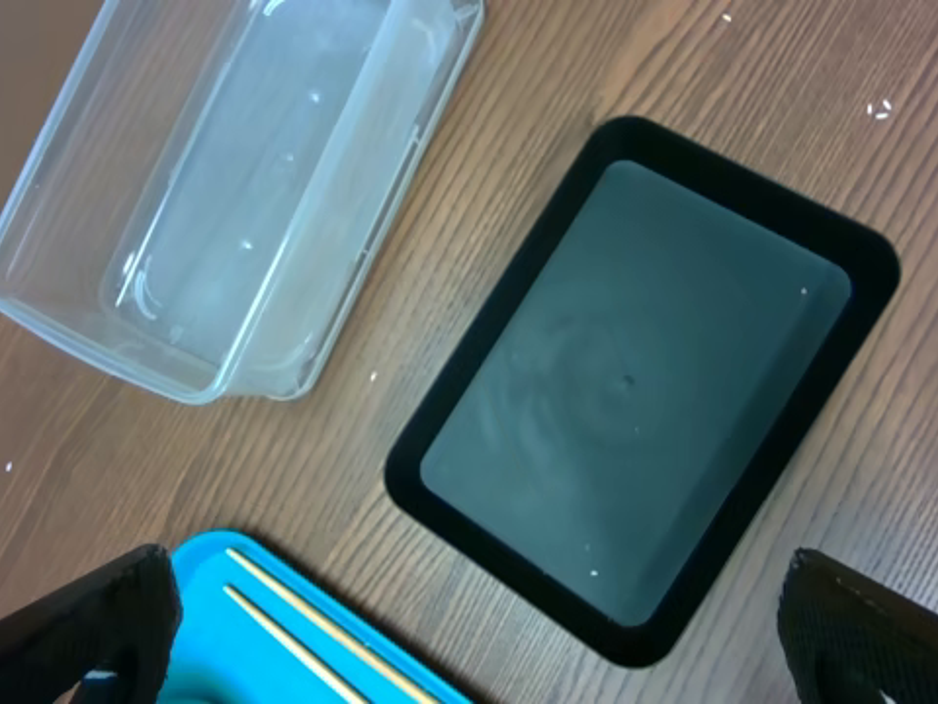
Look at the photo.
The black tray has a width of 20.2 centimeters.
